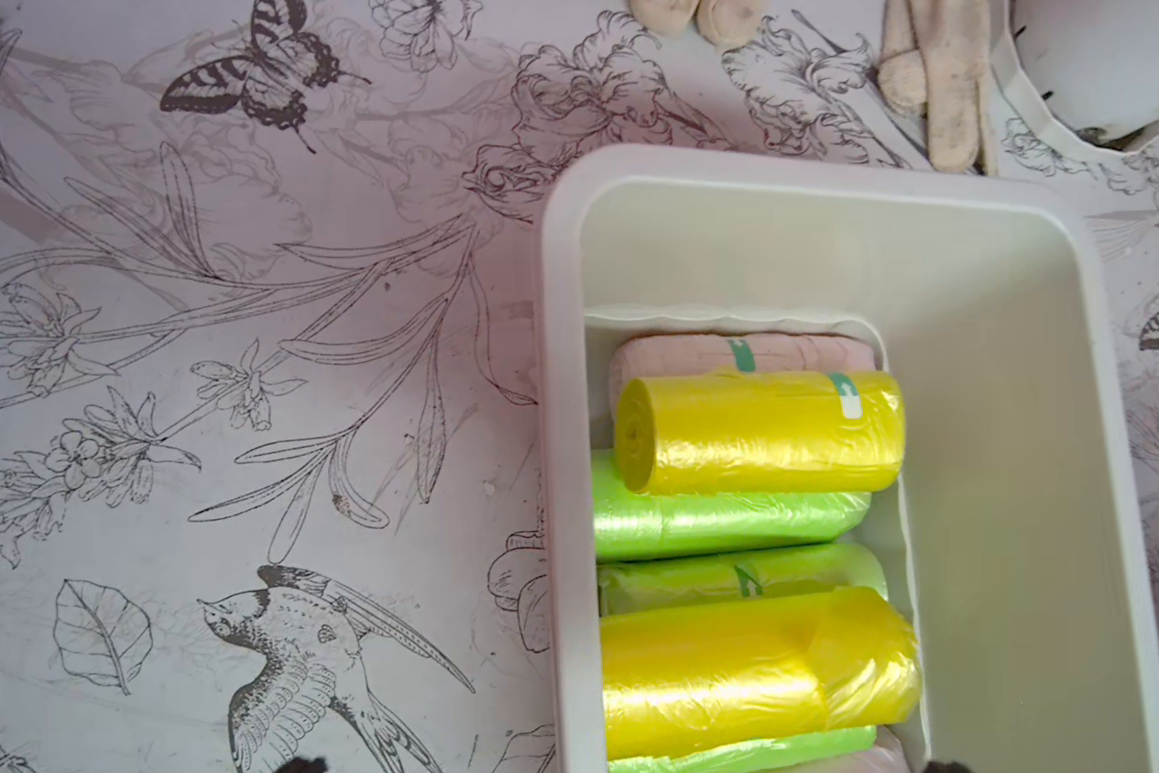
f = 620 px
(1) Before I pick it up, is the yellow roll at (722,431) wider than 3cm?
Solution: Yes.
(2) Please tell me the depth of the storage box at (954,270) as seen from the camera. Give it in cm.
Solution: 26.1
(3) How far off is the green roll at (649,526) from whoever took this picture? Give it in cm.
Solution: 26.7
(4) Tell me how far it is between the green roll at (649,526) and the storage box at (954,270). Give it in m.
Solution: 0.165
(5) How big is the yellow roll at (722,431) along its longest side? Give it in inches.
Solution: 5.0
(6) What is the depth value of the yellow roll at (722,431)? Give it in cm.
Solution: 24.7
